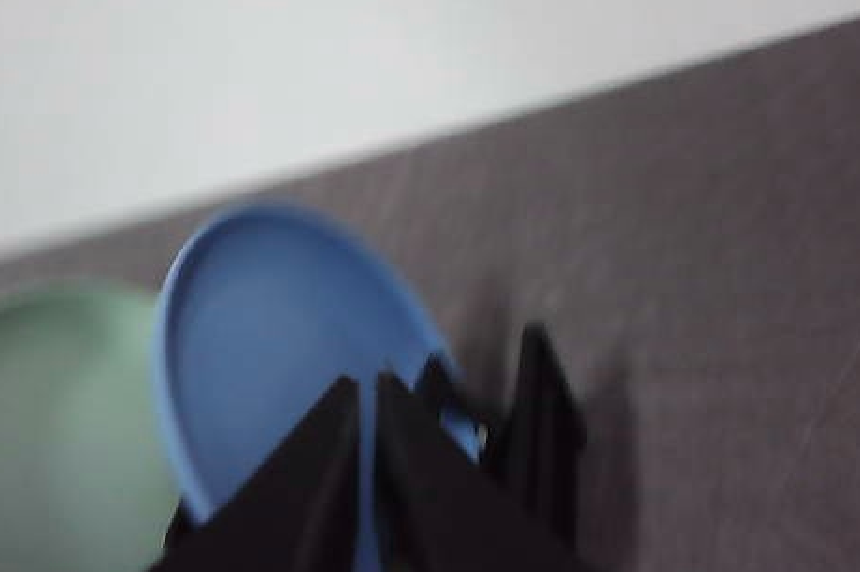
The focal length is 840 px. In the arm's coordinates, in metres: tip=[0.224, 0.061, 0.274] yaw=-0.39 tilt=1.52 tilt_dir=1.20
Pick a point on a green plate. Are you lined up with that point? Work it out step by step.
Green plate: pixel (42, 457)
Going straight down, the gripper lands: below the image
Offset right in the image ≈ -0.245 m
Offset up in the image ≈ 0.244 m
Image right, in the arm's axes = (cos(yaw), sin(yaw)) = (cos(-0.39), sin(-0.39)) = (0.925, -0.380)
Image up, in the arm's axes = (-sin(yaw), cos(yaw)) = (0.380, 0.925)
Move = offset right × image right + offset up × image up = -0.245 × (0.925, -0.380) + 0.244 × (0.380, 0.925) = (-0.134, 0.319) m
Goal = tip + move = (0.224, 0.061) + (-0.134, 0.319) = (0.090, 0.380) m
Length of the move = √((-0.134)² + 0.319²) = 0.346 m
Lined up (within 0.02 m)? 0.346 ≥ 0.02, so no
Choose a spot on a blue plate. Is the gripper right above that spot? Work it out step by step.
Blue plate: pixel (273, 326)
Going straight down, the gripper lands: below the image
Offset right in the image ≈ -0.097 m
Offset up in the image ≈ 0.235 m
Image right, in the arm's axes = (cos(yaw), sin(yaw)) = (cos(-0.39), sin(-0.39)) = (0.925, -0.380)
Image up, in the arm's axes = (-sin(yaw), cos(yaw)) = (0.380, 0.925)
Move = offset right × image right + offset up × image up = -0.097 × (0.925, -0.380) + 0.235 × (0.380, 0.925) = (0.000, 0.254) m
Goal = tip + move = (0.224, 0.061) + (0.000, 0.254) = (0.224, 0.315) m
Length of the move = √(0.000² + 0.254²) = 0.254 m
Lined up (within 0.02 m)? 0.254 ≥ 0.02, so no
